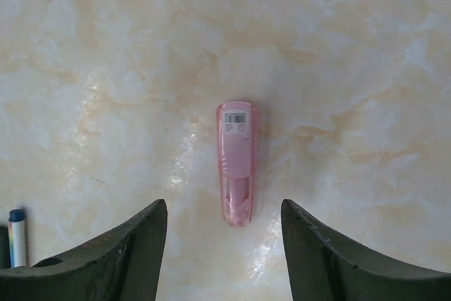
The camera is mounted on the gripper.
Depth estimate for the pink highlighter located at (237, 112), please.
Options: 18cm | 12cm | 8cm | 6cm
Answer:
18cm
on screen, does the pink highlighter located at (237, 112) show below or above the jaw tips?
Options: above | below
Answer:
above
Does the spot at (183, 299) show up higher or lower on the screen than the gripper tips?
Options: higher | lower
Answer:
lower
